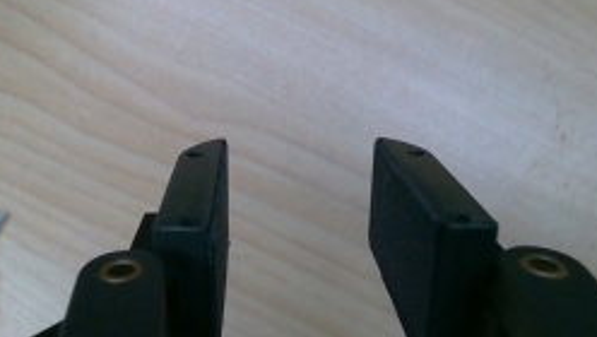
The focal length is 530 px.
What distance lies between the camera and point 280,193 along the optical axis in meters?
0.181

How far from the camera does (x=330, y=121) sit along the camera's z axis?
0.612ft

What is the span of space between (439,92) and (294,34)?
0.184ft

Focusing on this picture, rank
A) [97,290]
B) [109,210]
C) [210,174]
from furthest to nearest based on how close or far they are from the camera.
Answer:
[109,210] > [210,174] > [97,290]

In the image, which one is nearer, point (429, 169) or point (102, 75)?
point (429, 169)

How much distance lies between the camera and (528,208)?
0.591 feet

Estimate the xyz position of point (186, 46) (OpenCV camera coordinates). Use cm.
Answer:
(-4.2, -4.6, 19.2)

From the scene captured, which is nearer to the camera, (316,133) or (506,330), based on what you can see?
(506,330)

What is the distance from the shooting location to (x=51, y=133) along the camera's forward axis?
0.185 meters

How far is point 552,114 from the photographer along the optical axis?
7.37 inches

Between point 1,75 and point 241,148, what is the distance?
0.321 feet

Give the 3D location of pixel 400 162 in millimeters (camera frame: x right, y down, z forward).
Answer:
(18, -1, 93)

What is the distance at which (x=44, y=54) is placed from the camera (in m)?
0.192

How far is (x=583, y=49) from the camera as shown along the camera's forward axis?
193 mm

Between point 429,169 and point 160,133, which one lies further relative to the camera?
point 160,133

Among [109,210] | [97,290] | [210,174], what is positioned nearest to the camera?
[97,290]

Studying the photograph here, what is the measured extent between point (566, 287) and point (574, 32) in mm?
155

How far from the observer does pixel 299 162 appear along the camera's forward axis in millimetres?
183

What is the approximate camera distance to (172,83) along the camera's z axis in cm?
18.9

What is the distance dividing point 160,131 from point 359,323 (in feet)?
0.310

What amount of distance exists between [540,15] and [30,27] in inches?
7.59

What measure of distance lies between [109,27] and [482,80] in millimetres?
140

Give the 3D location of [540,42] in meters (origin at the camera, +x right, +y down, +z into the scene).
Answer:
(0.087, -0.046, 0.193)
